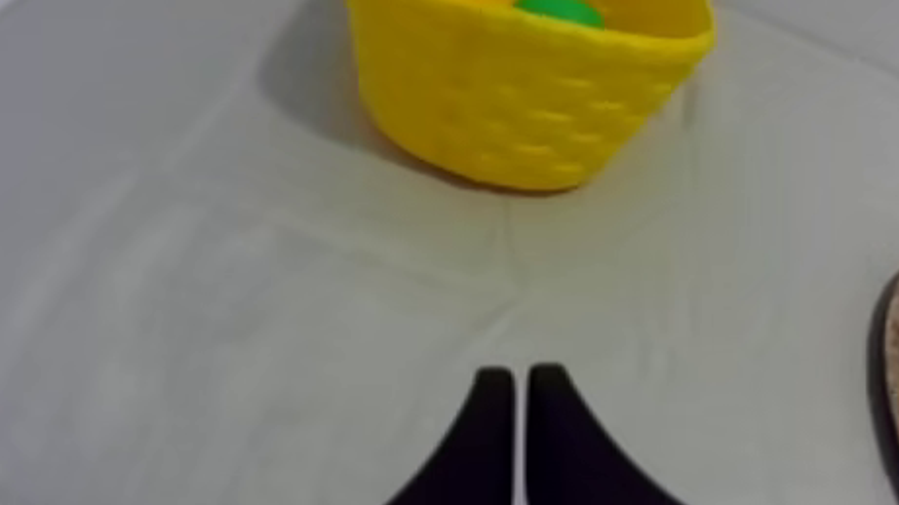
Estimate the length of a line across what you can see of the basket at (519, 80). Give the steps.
Real span ~ 18.0 cm
Opposite edges: (353, 38), (712, 38)
Apparent span = 712 - 353 = 359 px
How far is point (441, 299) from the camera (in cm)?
36.1
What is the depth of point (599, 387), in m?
0.347
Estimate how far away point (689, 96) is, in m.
0.547
